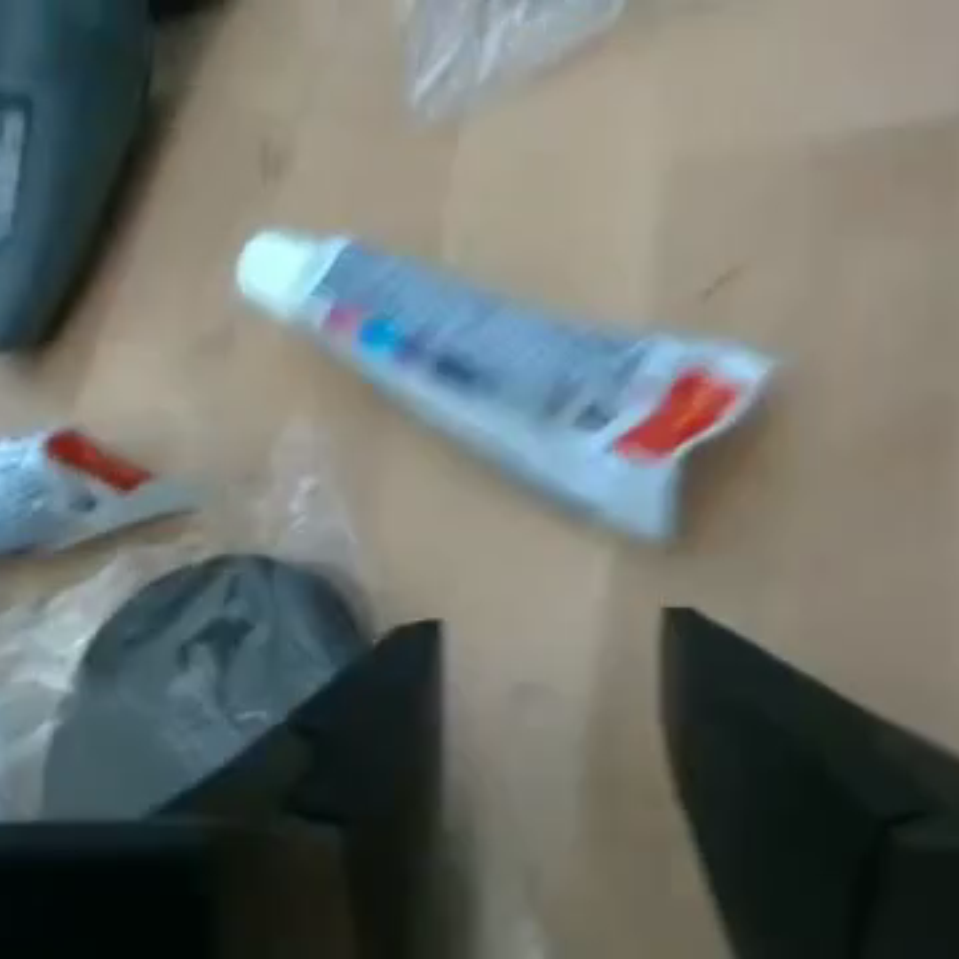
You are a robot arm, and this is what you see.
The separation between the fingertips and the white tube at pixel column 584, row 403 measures 42 mm.
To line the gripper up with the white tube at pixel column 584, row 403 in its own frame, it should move 8 mm to the right and 22 mm up.
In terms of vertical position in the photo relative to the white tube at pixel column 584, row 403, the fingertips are further down.
